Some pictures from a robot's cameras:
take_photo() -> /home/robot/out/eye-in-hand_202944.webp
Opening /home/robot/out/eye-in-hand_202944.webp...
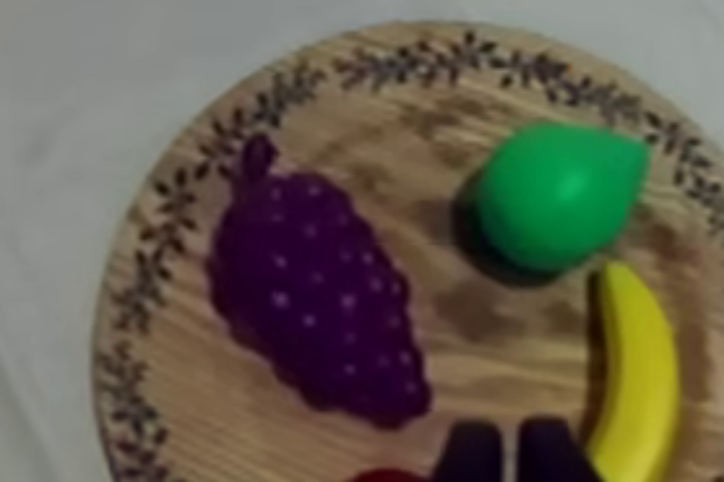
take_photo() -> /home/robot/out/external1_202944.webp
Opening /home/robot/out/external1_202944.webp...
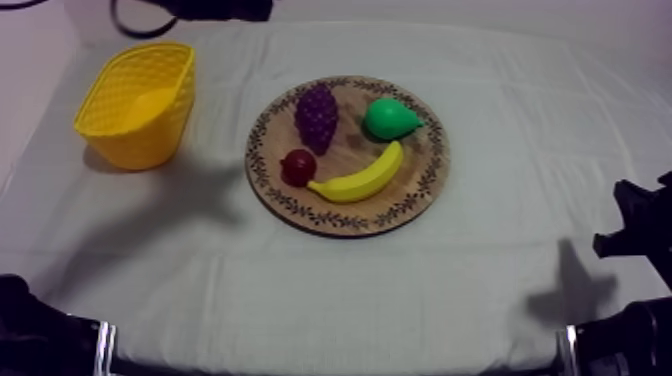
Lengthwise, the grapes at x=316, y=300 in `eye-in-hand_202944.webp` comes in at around 4.6 inches.
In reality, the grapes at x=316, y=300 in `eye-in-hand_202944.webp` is 2.8 inches wide.
